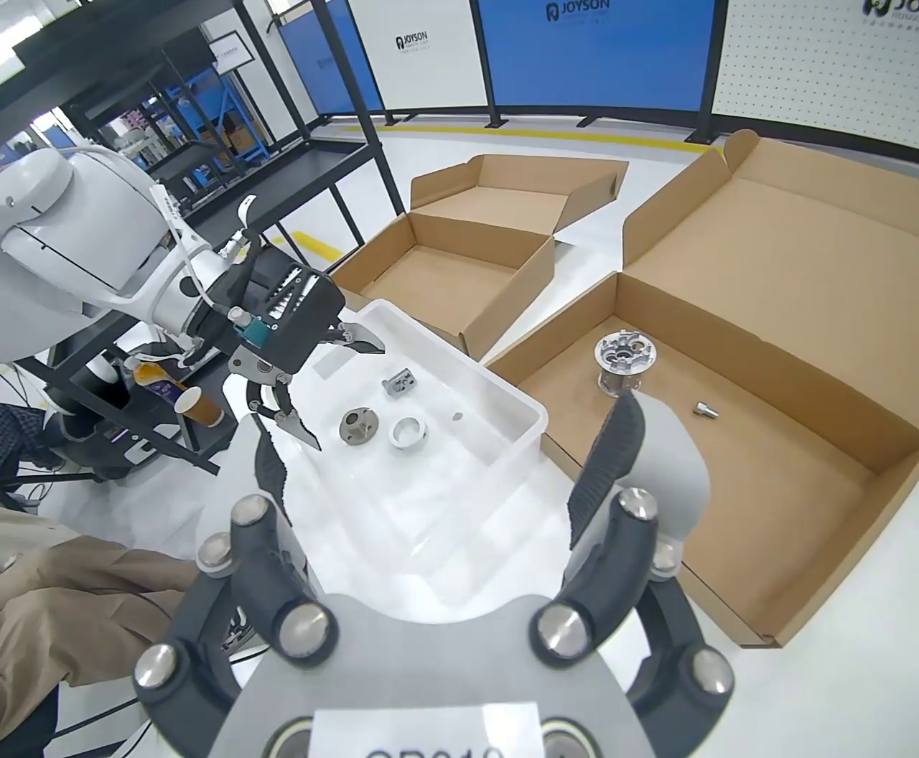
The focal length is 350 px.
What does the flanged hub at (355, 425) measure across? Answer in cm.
Probably around 5.2 cm.

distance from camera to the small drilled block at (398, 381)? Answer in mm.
474 mm or so.

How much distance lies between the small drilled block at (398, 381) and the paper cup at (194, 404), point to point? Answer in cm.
66.6 cm or so.

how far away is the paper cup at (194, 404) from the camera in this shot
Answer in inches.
It's about 32.7 in away.

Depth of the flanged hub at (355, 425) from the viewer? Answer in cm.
Somewhere near 44.9 cm.

